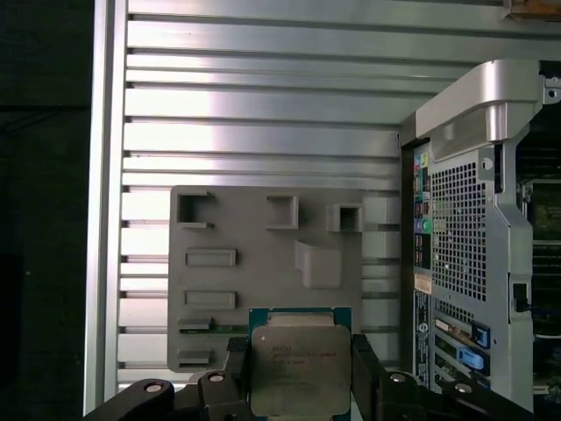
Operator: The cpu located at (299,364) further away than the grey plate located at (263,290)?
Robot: no
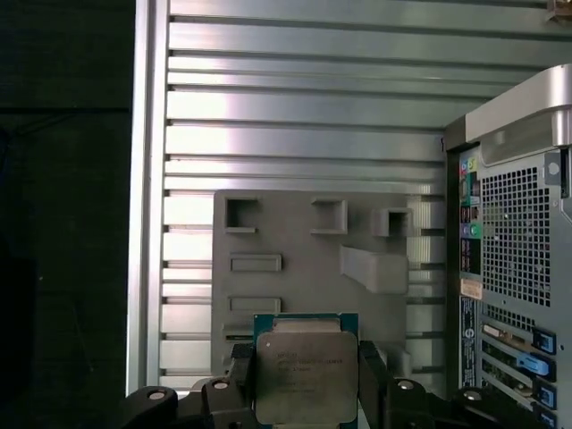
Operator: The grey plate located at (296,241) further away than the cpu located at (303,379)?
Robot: yes
